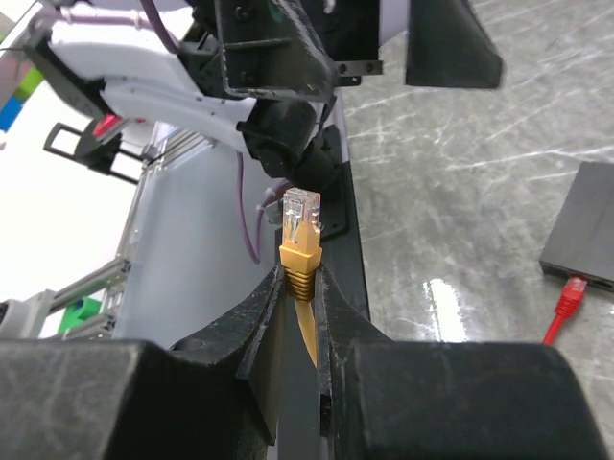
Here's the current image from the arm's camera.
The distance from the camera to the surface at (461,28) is 19 cm.
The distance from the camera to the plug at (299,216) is 14 cm.
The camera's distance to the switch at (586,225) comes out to 29 cm.
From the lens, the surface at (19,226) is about 172 cm away.
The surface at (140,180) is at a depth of 97 cm.
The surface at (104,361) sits 3 cm from the camera.
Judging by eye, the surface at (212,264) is 61 cm from the camera.
